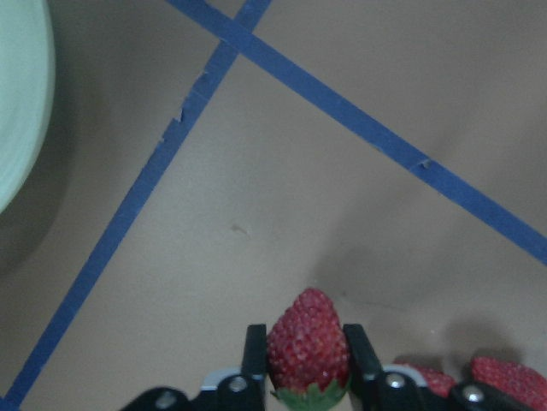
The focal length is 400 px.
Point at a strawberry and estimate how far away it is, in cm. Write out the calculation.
Pixel: (308, 351)
Opposite edges: (268, 354), (347, 345)
Apparent size = √((347 - 268)² + (354 - 345)²) = 80 px
True size ≈ 2.7 cm
Distance from the camera = focal length × true size / apparent size = 400 × 2.7 / 80 = 13.5 cm
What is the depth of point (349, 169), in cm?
17.8
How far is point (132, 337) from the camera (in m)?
0.20
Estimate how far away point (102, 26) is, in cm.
17.7
